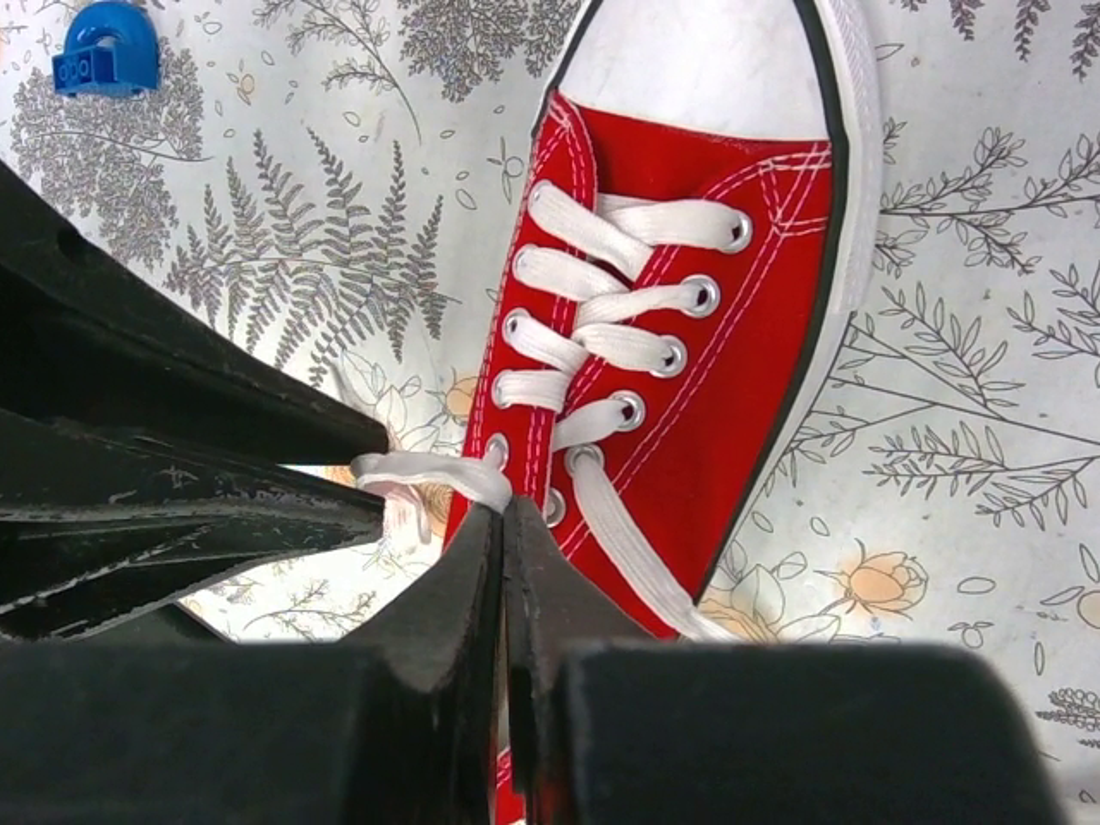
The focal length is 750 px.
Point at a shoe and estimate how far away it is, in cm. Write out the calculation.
Pixel: (686, 279)
Opposite edges: (525, 200), (830, 354)
Apparent span = √((830 − 525)² + (354 − 200)²) = 342 px
Physical span ≈ 8.4 cm
Depth = focal length × physical span / apparent span = 750 × 8.4 / 342 = 18.4 cm
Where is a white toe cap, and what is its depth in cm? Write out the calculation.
Pixel: (691, 64)
Opposite edges: (564, 69), (815, 69)
Apparent span = 815 − 564 = 251 px
Physical span ≈ 5.8 cm
Depth = focal length × physical span / apparent span = 750 × 5.8 / 251 = 17.3 cm
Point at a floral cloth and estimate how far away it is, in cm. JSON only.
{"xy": [985, 516], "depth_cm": 18.6}
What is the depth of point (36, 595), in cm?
14.5
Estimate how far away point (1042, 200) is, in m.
0.17
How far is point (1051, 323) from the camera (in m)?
0.17
